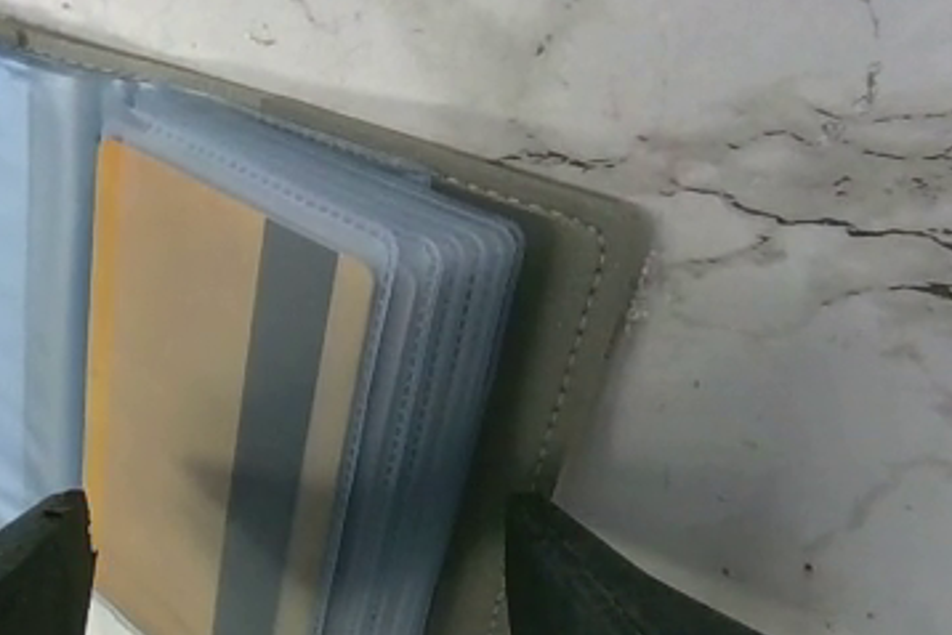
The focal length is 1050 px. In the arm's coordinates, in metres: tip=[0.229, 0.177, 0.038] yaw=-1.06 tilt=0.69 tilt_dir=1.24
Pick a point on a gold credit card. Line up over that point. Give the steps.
Gold credit card: pixel (230, 322)
Going straight down, the gripper lands at: (294, 518)
Offset right in the picture ≈ -0.009 m
Offset up in the picture ≈ 0.028 m
Picture right, in the arm's axes = (cos(yaw), sin(yaw)) = (cos(-1.06), sin(-1.06)) = (0.489, -0.872)
Picture up, in the arm's axes = (-sin(yaw), cos(yaw)) = (0.872, 0.489)
Move = offset right × picture right + offset up × picture up = -0.009 × (0.489, -0.872) + 0.028 × (0.872, 0.489) = (0.020, 0.022) m
Goal = tip + move = (0.229, 0.177) + (0.020, 0.022) = (0.249, 0.199) m
Distance to move = √(0.020² + 0.022²) = 0.030 m
Lined up already (within 0.02 m)? 0.030 ≥ 0.02, so no
